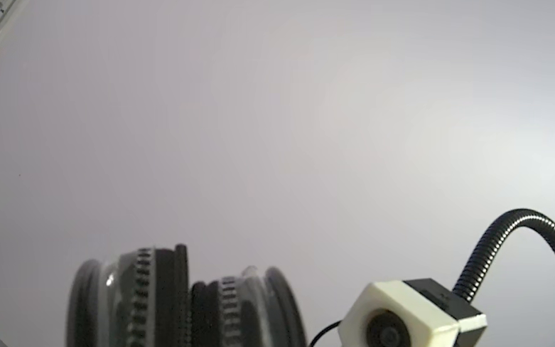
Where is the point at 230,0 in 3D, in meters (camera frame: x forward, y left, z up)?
(0.761, 0.079, 0.242)

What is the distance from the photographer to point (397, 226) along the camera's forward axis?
740mm

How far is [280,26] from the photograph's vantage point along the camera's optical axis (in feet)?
2.492

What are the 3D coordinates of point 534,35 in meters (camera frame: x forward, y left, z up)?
(0.764, -0.337, 0.169)

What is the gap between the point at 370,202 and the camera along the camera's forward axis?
0.742 metres

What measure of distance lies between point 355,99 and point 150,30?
0.328m

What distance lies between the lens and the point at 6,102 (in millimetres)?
735

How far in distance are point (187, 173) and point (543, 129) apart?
49.8 cm

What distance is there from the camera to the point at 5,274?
706 mm

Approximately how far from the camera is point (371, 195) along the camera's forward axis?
2.437ft

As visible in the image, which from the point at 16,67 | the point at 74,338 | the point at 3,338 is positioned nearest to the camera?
the point at 74,338

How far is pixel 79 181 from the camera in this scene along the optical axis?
728 mm

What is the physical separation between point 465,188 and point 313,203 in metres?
0.209

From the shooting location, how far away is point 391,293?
166 millimetres

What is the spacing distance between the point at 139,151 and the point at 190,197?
106 millimetres

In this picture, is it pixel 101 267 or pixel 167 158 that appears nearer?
pixel 101 267

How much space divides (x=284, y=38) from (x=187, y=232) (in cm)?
31.0

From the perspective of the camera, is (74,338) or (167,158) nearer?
(74,338)

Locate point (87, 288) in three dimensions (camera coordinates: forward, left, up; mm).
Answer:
(68, 29, -16)

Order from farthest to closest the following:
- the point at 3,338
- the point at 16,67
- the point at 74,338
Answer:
the point at 16,67, the point at 3,338, the point at 74,338

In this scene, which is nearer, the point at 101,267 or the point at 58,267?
the point at 101,267

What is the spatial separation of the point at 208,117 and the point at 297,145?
0.140 meters

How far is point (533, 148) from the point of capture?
75.3 centimetres
